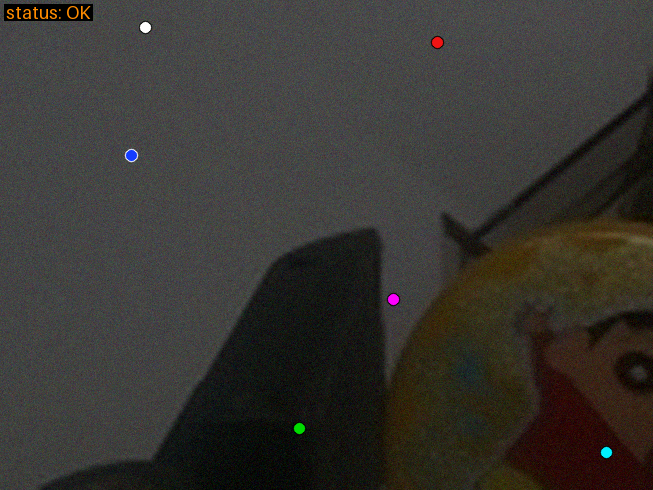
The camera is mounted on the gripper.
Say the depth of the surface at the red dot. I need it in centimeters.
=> 29.5
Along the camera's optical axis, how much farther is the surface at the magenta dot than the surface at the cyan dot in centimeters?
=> 16.5
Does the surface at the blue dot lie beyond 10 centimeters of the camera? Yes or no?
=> Yes
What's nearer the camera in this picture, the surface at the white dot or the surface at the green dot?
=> surface at the green dot
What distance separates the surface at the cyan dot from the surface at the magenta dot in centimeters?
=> 16.5
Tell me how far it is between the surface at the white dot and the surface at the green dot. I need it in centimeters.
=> 24.5
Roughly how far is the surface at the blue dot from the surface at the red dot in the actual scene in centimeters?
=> 8.7
